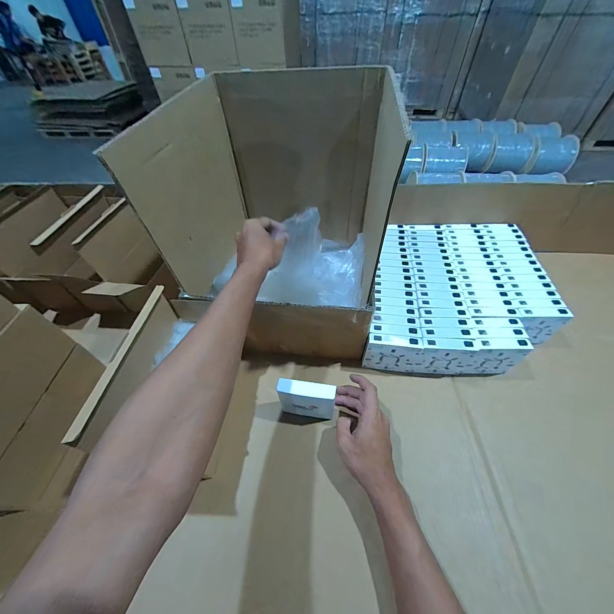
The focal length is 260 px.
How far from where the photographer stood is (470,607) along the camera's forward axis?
299mm

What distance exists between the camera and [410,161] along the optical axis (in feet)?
6.921

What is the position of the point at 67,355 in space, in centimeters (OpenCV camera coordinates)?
(-37.0, 7.5, 40.7)

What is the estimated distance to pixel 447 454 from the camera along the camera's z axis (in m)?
0.406

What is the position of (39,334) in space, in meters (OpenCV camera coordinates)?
(-0.367, 0.038, 0.362)

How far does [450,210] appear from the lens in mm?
611

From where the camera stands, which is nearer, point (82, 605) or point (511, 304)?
point (82, 605)

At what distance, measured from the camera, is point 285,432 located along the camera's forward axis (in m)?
0.424

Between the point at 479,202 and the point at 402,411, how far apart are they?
19.62 inches

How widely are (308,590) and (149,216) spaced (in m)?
0.490

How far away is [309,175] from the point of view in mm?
538

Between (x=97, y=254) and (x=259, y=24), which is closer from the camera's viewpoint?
(x=97, y=254)

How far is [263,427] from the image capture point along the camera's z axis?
16.89 inches

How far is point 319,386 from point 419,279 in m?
0.297

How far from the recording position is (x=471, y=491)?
0.375 meters

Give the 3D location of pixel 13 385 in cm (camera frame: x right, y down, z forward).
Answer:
(-37.0, 9.8, 33.2)

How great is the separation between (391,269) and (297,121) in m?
0.320

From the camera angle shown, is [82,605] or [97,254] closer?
[82,605]

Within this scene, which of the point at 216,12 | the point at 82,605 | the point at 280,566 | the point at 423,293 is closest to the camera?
the point at 82,605

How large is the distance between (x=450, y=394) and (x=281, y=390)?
305 millimetres

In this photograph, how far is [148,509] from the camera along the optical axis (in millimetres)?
176

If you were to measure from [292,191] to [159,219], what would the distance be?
0.291 meters

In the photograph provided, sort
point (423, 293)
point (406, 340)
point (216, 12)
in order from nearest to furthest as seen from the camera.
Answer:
point (406, 340), point (423, 293), point (216, 12)
